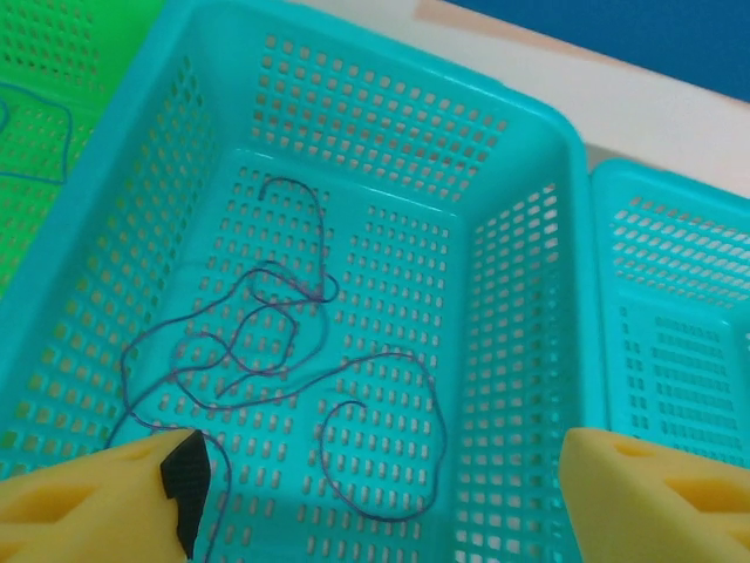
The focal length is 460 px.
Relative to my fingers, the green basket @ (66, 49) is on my left.
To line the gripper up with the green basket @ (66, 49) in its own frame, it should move 20 centimetres to the left and 8 centimetres up.
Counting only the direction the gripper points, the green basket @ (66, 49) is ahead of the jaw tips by 25 centimetres.
